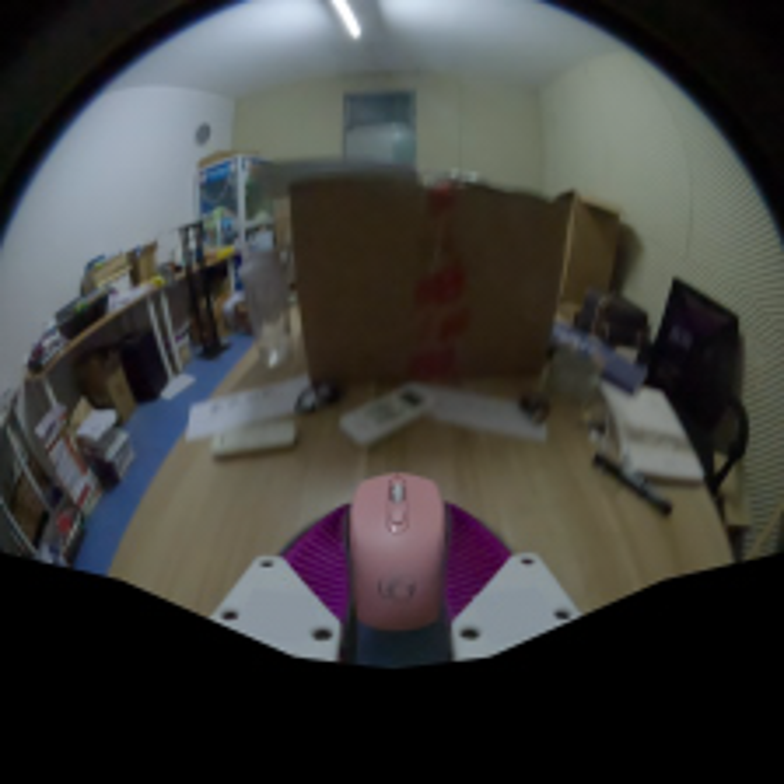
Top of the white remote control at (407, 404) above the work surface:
0.016 m.
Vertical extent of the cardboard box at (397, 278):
0.302 m.
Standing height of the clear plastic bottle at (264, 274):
0.212 m.
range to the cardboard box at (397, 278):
0.401 m.
